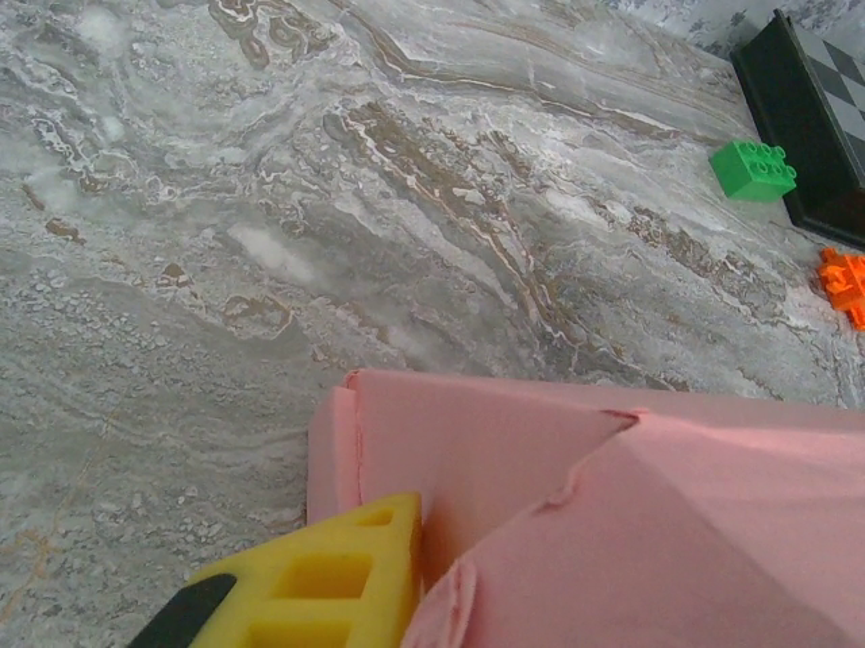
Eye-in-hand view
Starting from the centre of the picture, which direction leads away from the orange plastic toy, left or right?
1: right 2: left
2
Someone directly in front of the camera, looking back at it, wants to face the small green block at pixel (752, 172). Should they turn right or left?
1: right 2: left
2
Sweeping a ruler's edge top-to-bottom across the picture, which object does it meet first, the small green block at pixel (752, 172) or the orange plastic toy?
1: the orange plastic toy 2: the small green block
2
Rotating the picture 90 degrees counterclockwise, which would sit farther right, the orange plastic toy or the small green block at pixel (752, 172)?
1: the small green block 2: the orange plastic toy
2
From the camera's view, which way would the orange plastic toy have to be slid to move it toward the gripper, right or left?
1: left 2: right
1
